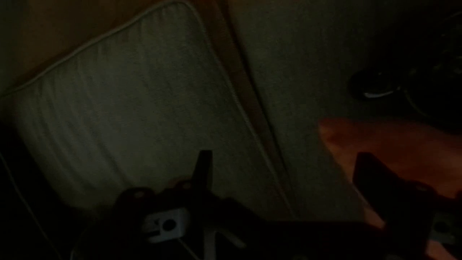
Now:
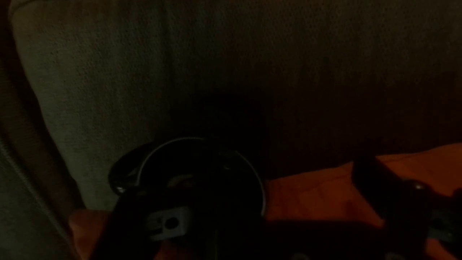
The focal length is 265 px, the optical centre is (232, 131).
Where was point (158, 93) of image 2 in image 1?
[361, 22]
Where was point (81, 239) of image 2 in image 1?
[333, 136]
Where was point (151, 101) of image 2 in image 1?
[354, 31]
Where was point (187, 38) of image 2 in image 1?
out of view
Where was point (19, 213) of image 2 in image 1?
[242, 149]
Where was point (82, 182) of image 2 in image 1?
[285, 121]
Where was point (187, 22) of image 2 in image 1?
out of view
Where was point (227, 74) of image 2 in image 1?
out of view
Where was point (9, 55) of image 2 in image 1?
[230, 24]
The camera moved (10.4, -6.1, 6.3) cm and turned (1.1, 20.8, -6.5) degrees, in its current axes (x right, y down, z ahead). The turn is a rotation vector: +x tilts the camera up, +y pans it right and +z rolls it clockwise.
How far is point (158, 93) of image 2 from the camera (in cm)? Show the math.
Match in image 1: (361, 22)
Lens distortion: small
Without the rotation = (361, 22) rotated by (-1.1, -20.8, 6.5) degrees = (265, 47)
Shift in x = 265 − 158 = 107 px
Pixels from centre = 265 − 232 = 33 px
Depth = (focal length × move right − pixels from centre × move ahead) ÷ shift = (265 × 10.4 − 33 × 6.3) ÷ 107 = (2756 − 207.9) ÷ 107 = 2548.1 ÷ 107 = 23.8 cm
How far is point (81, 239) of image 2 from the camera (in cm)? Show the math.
Match in image 1: (333, 136)
Lens distortion: small
Without the rotation = (333, 136) rotated by (-1.1, -20.8, 6.5) degrees = (231, 146)
Shift in x = 231 − 81 = 150 px
Pixels from centre = 231 − 232 = -1 px
Depth = (focal length × move right − pixels from centre × move ahead) ÷ shift = (265 × 10.4 − (-1) × 6.3) ÷ 150 = (2756 − (-6.3)) ÷ 150 = 2762.3 ÷ 150 = 18.4 cm
